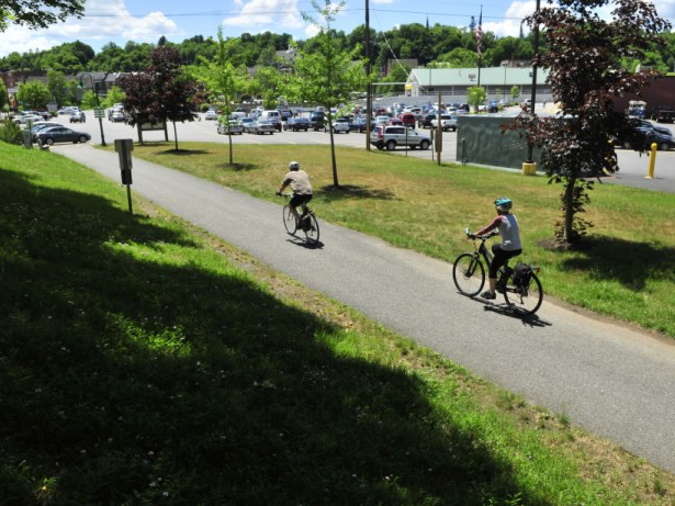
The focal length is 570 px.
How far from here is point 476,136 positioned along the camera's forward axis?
31374 millimetres

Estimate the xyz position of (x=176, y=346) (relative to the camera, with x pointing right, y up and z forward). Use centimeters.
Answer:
(-160, -93, 565)

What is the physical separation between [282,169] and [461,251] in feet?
49.6

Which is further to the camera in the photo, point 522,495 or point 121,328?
point 121,328

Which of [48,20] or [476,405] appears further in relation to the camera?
[48,20]

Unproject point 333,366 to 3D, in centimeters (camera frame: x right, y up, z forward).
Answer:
(-5, -123, 616)

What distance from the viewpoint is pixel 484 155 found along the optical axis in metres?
31.1

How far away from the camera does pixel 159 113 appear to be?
36.8 meters

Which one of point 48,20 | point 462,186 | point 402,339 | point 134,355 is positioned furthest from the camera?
point 462,186

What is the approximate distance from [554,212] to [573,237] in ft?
15.1

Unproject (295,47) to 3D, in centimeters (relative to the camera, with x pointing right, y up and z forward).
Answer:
(-151, 745, 2065)

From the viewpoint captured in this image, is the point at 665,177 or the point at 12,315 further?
the point at 665,177

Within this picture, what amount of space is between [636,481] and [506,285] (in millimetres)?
4801

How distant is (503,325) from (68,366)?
6223mm

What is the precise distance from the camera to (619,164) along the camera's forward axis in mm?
28681

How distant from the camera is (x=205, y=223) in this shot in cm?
1533

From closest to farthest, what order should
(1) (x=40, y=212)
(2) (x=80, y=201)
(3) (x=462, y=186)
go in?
1. (1) (x=40, y=212)
2. (2) (x=80, y=201)
3. (3) (x=462, y=186)

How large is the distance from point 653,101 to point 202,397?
77.7 meters

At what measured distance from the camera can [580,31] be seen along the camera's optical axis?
11.8 metres

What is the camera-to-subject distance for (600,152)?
11.7m

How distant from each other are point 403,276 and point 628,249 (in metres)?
5.37

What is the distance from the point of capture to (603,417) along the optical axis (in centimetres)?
609

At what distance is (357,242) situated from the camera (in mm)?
13940
